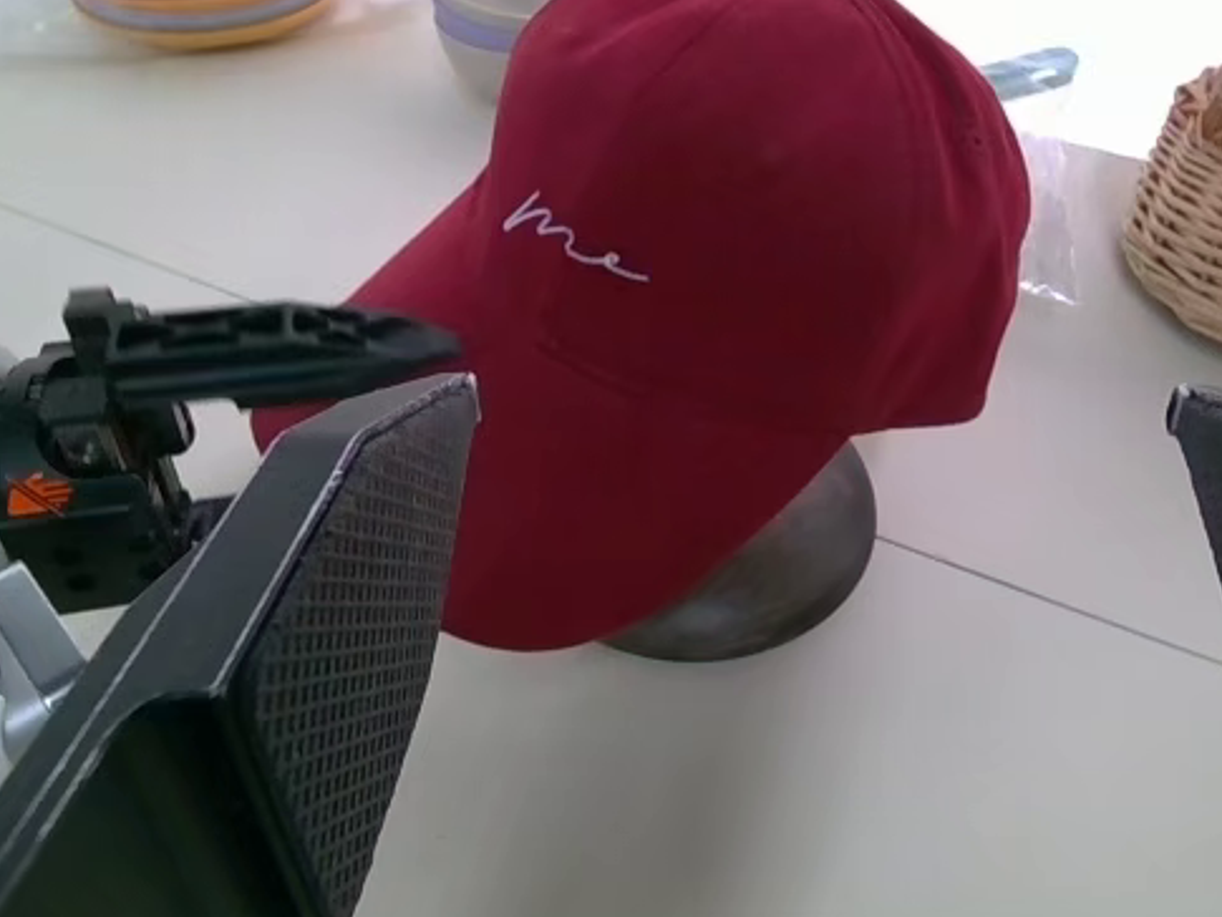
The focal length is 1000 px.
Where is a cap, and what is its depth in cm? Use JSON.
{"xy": [729, 250], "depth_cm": 24.6}
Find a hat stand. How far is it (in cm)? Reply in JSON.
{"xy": [724, 628], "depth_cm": 36.0}
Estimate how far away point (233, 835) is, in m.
0.061
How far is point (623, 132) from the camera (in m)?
0.243
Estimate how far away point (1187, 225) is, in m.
0.482
